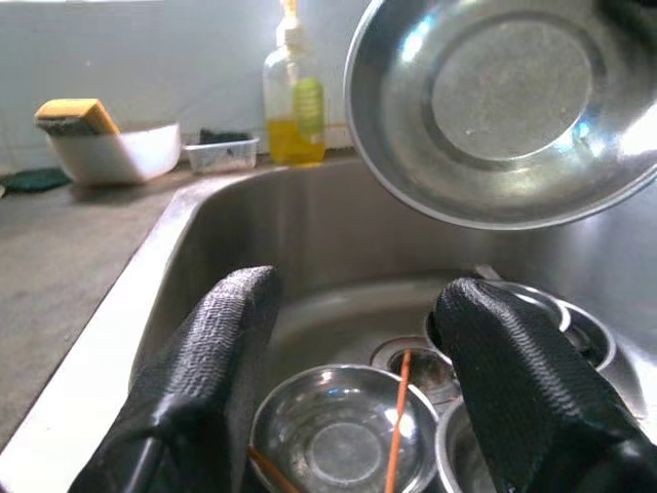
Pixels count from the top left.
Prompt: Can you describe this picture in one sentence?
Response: Two black gripper fingers reach over a metal sink holding shiny metal bowls, with cleaning items on the counter behind it.

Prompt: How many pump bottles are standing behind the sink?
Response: There is one pump bottle behind the sink.

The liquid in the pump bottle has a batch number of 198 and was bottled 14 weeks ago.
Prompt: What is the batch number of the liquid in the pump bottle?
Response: The batch number is 198.

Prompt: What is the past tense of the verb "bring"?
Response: The past tense of "bring" is "brought".

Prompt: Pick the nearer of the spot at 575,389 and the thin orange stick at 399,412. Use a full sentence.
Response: The nearer to the camera, of the spot at 575,389 and the thin orange stick at 399,412, is the spot at 575,389.

